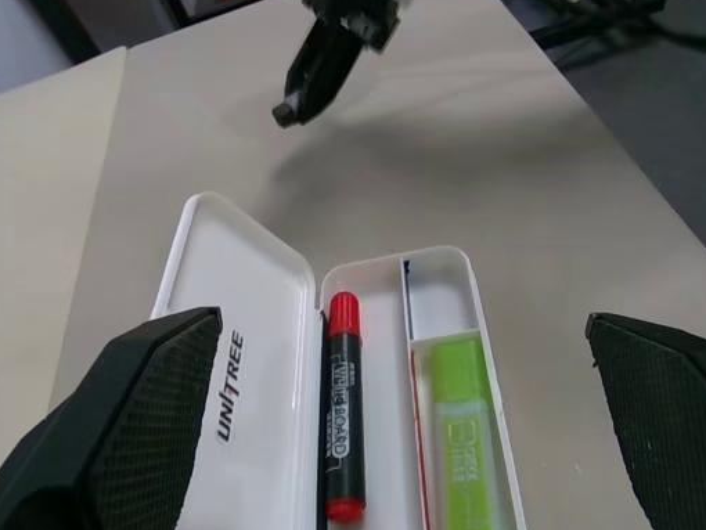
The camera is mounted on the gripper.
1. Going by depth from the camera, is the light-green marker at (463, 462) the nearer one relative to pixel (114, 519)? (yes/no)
no
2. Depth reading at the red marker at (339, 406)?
24.6 centimetres
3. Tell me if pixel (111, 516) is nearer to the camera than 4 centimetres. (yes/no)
no
